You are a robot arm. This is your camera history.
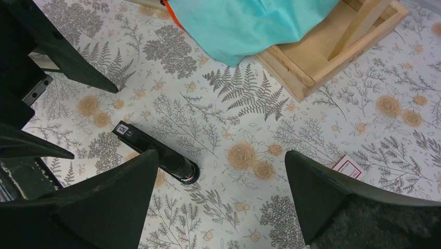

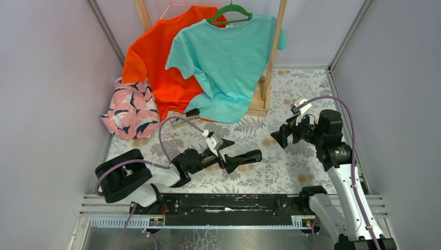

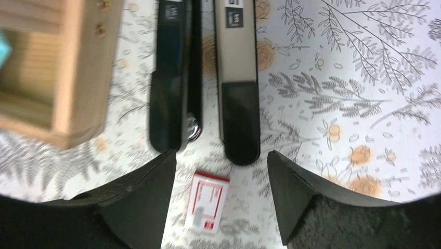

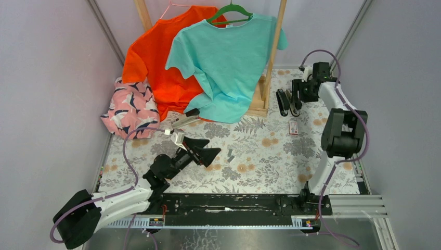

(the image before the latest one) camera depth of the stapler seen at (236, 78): 162mm.
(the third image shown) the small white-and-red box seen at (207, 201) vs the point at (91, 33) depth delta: 67mm.
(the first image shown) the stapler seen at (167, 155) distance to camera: 305mm.
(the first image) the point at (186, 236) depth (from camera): 330mm.
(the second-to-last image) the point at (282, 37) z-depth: 203mm.
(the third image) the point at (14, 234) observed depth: 38mm.
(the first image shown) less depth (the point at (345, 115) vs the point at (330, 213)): The point at (330, 213).
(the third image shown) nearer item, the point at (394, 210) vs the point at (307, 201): The point at (394, 210).
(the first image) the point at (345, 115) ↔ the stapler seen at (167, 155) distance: 296mm.
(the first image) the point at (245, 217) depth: 335mm.
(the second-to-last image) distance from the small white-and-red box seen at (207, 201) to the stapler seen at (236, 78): 148mm.
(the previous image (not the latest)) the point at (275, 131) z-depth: 228mm.
